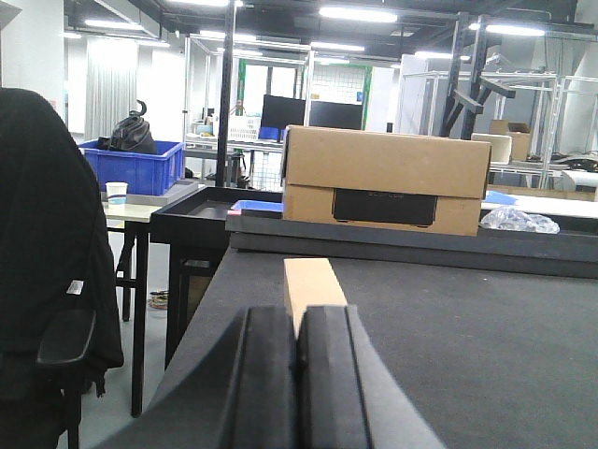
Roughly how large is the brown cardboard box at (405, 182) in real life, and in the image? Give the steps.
Real size: about 46.6 cm
Opposite edges: (285, 172), (484, 189)
Size in the image = sqrt((484 - 285)^2 + (189 - 172)^2) = 200 px
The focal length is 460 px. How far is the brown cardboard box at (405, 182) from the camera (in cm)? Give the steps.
Depth = focal length * real size / size in the image = 460 * 46.6 / 200 = 107.2 cm
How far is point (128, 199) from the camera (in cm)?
169.3
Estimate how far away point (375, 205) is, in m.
1.10
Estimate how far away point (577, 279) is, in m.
1.07
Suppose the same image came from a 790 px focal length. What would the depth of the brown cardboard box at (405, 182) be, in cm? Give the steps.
Depth = focal length * real size / size in the image = 790 * 46.6 / 200 = 184.1 cm
